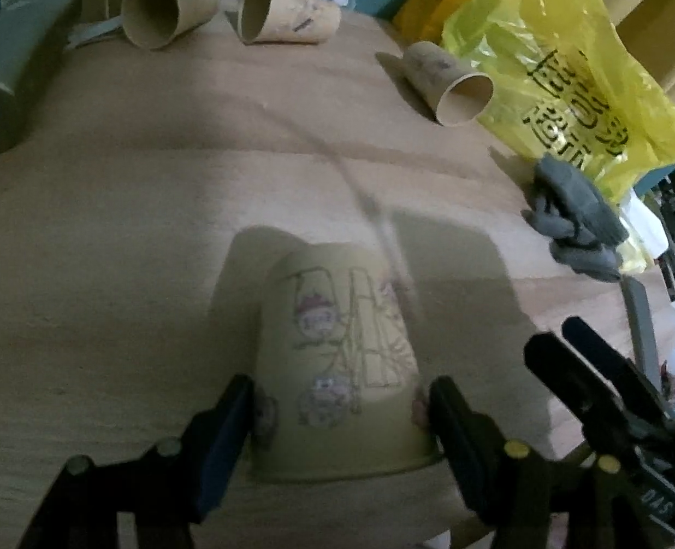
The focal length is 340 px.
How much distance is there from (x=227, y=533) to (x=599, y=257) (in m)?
0.348

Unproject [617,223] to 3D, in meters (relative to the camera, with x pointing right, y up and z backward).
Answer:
(0.286, 0.059, -0.252)

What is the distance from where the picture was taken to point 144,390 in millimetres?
121

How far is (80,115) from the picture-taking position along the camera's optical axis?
0.162m

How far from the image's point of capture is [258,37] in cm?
24.0

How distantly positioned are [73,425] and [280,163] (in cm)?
18.3

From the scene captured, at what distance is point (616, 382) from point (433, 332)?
0.426 feet

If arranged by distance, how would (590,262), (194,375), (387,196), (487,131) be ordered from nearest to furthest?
(194,375)
(387,196)
(590,262)
(487,131)

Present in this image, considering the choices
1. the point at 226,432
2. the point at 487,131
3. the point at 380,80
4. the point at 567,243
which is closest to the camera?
the point at 226,432

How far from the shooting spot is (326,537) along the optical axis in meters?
0.119

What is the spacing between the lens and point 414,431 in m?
0.084

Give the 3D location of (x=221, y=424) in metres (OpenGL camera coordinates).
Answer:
(-0.031, -0.039, -0.079)

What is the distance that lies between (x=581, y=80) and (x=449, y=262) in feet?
1.041

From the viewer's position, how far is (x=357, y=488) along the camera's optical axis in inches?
5.32

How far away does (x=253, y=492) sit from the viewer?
119 mm

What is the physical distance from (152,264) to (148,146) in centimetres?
8.2

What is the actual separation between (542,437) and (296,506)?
17.9cm

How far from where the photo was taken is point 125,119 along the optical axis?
17.4cm

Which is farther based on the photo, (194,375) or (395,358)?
(194,375)

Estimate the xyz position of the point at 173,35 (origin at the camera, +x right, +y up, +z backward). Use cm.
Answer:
(-13.8, 20.7, -20.8)

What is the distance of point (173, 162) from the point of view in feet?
0.569

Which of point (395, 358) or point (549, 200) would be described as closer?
point (395, 358)

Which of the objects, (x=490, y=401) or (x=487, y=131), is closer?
(x=490, y=401)
